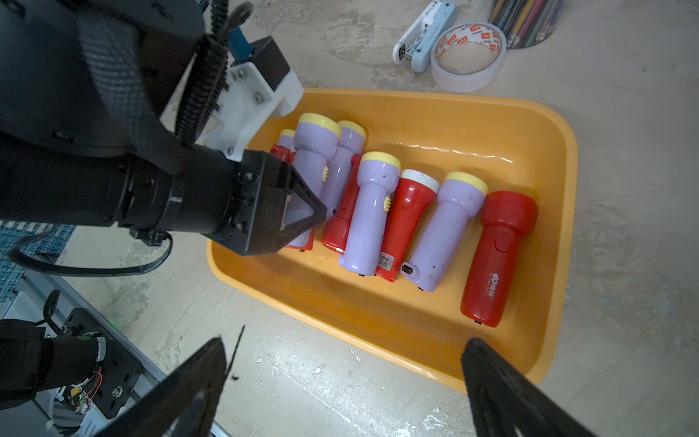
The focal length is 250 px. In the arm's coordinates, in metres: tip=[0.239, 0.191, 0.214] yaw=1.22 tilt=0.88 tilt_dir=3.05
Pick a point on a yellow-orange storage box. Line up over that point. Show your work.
Yellow-orange storage box: pixel (379, 340)
Spot straight below the gripper: (397, 334)
Offset right in the picture ≈ -0.013 m
Offset up in the picture ≈ -0.004 m
Picture right, in the arm's axes = (cos(yaw), sin(yaw)) = (cos(1.22), sin(1.22)) = (0.344, 0.939)
Picture up, in the arm's axes = (-sin(yaw), cos(yaw)) = (-0.939, 0.344)
Move = offset right * picture right + offset up * picture up = -0.013 * (0.344, 0.939) + (-0.004) * (-0.939, 0.344) = (-0.001, -0.014) m
Target = tip + move = (0.239, 0.191) + (-0.001, -0.014) = (0.238, 0.177) m
Distance to move = sqrt((-0.001)^2 + (-0.014)^2) = 0.014 m
Lined up before moving (within 0.02 m)? 0.014 < 0.02, so yes
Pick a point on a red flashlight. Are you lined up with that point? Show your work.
Red flashlight: pixel (499, 256)
Spot straight below the gripper: (397, 334)
Offset right in the picture ≈ 0.102 m
Offset up in the picture ≈ 0.065 m
Picture right, in the arm's axes = (cos(yaw), sin(yaw)) = (cos(1.22), sin(1.22)) = (0.344, 0.939)
Picture up, in the arm's axes = (-sin(yaw), cos(yaw)) = (-0.939, 0.344)
Move = offset right * picture right + offset up * picture up = 0.102 * (0.344, 0.939) + 0.065 * (-0.939, 0.344) = (-0.026, 0.118) m
Target = tip + move = (0.239, 0.191) + (-0.026, 0.118) = (0.213, 0.309) m
Distance to move = sqrt((-0.026)^2 + 0.118^2) = 0.121 m
Lined up (within 0.02 m)? 0.121 >= 0.02, so no
